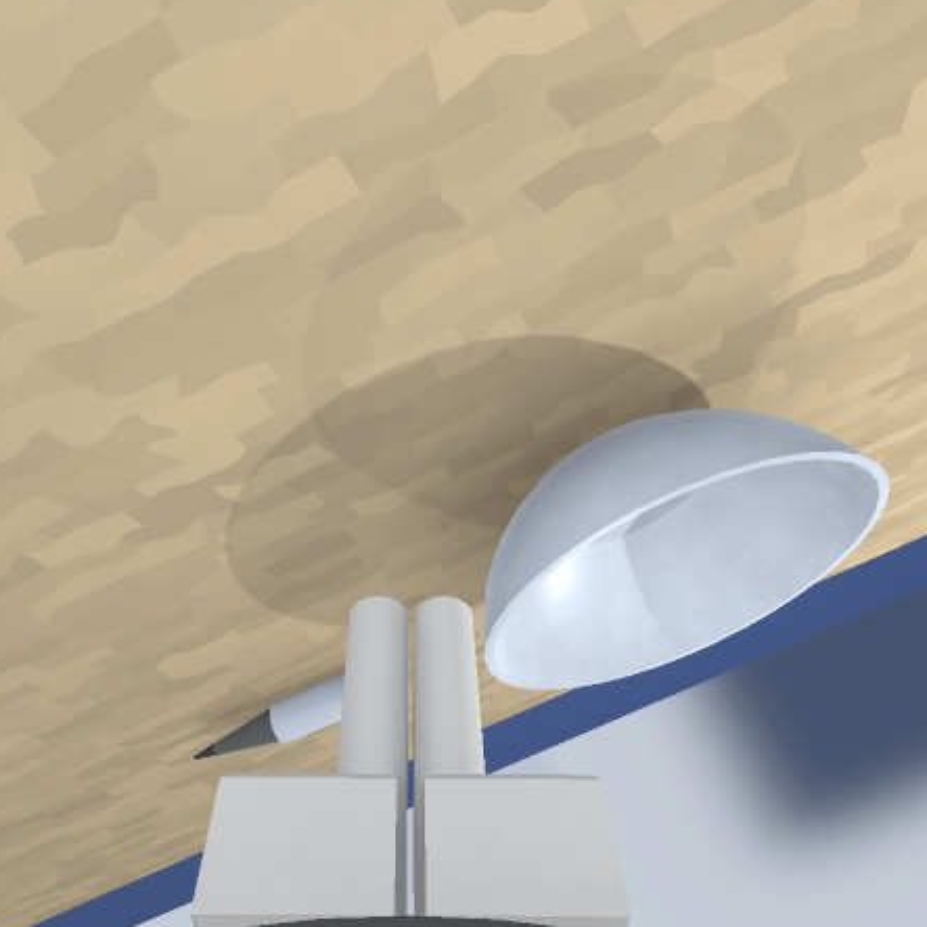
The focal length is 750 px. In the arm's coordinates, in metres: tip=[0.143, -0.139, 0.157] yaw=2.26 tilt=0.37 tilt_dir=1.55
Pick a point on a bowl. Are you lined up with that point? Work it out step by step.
Bowl: at (672, 549)
Going straight down, the gripper lands at: (306, 301)
Gap right in the image ~ 0.123 m
Gap up in the image ~ -0.140 m
Image right, in the arm's axes = (cos(yaw), sin(yaw)) = (cos(2.26), sin(2.26)) = (-0.636, 0.772)
Image up, in the arm's axes = (-sin(yaw), cos(yaw)) = (-0.772, -0.636)
Move = gap right * image right + gap up * image up = 0.123 * (-0.636, 0.772) + (-0.140) * (-0.772, -0.636) = (0.030, 0.184) m
Target = tip + move = (0.143, -0.139) + (0.030, 0.184) = (0.173, 0.045) m
Length of the move = sqrt(0.030**2 + 0.184**2) = 0.186 m
Lined up (within 0.02 m)? 0.186 >= 0.02, so no
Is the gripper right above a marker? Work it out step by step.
Marker: at (285, 718)
Going straight down, the gripper lands at: (306, 301)
Gap right in the image ~ -0.032 m
Gap up in the image ~ -0.203 m
Image right, in the arm's axes = (cos(yaw), sin(yaw)) = (cos(2.26), sin(2.26)) = (-0.636, 0.772)
Image up, in the arm's axes = (-sin(yaw), cos(yaw)) = (-0.772, -0.636)
Move = gap right * image right + gap up * image up = -0.032 * (-0.636, 0.772) + (-0.203) * (-0.772, -0.636) = (0.177, 0.104) m
Target = tip + move = (0.143, -0.139) + (0.177, 0.104) = (0.320, -0.035) m
Length of the move = sqrt(0.177**2 + 0.104**2) = 0.205 m
Lined up (within 0.02 m)? 0.205 >= 0.02, so no
